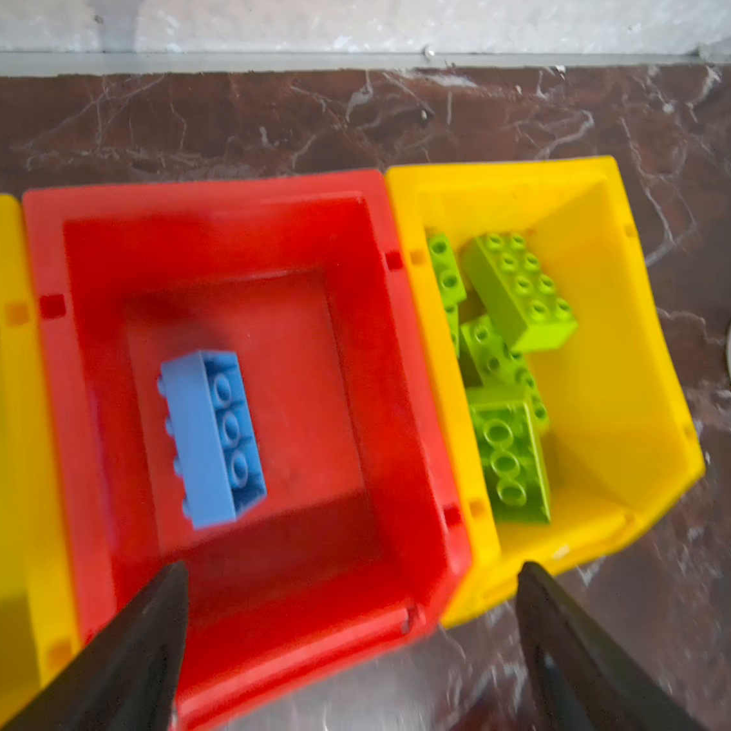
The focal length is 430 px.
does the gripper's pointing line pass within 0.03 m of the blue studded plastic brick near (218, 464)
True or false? false
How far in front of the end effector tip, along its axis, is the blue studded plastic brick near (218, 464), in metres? 0.071 m
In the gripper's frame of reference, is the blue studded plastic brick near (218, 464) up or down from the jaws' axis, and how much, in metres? 0.031 m down
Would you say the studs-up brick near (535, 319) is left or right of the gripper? right
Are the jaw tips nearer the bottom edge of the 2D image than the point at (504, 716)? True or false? false
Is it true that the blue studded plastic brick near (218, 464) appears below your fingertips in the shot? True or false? false
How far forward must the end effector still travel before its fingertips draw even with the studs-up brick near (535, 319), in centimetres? 13.2 cm
